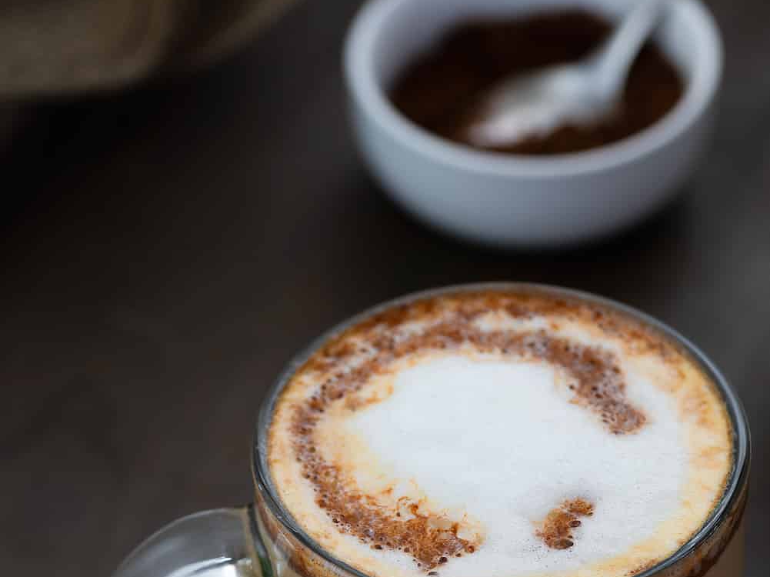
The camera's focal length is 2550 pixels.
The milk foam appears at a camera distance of 0.410 metres.
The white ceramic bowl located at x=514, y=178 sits 0.579 metres from the camera.
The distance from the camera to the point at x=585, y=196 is 0.585 metres.
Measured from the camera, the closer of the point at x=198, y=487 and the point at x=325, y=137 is the point at x=198, y=487.
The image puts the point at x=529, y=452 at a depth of 0.409 metres.
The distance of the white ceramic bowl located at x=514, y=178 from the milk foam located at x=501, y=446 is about 0.183 metres.
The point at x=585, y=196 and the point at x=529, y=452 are 0.189 metres apart.
